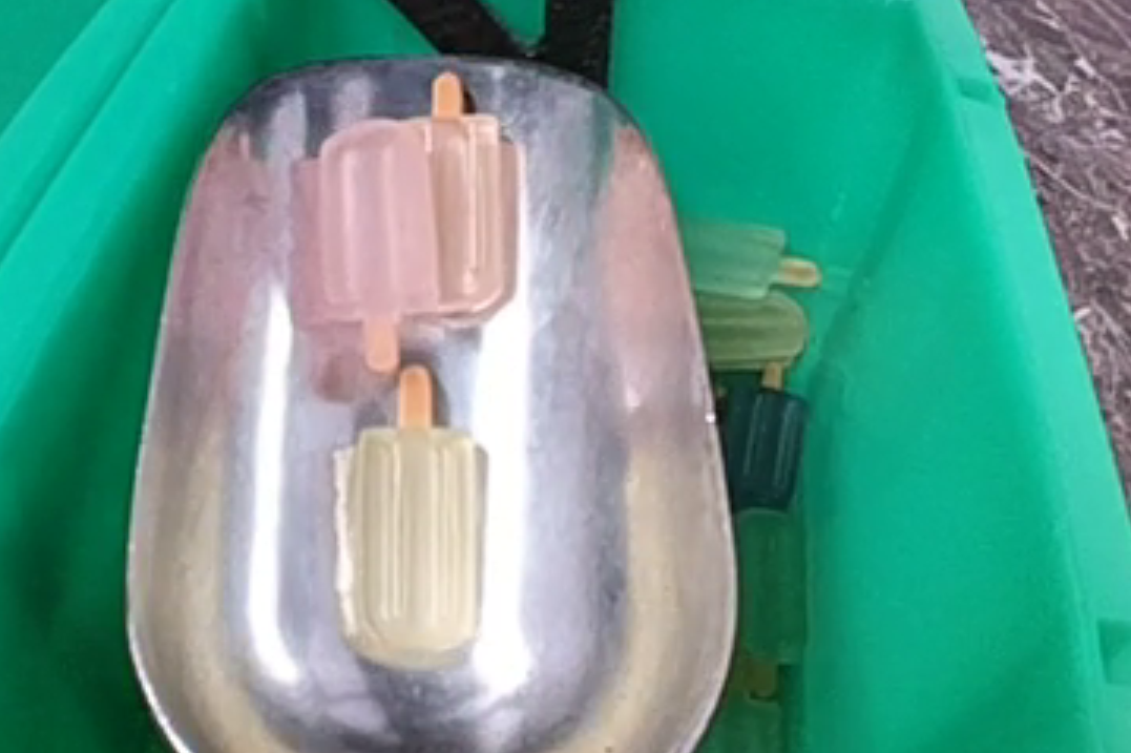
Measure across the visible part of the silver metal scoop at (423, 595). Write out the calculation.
Physical size ~ 5.5 cm
Edge pixels: (130, 595), (732, 595)
Apparent size = 732 - 130 = 602 px
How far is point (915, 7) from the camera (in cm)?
15.4
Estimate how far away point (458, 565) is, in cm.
9.3
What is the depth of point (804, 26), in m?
0.162
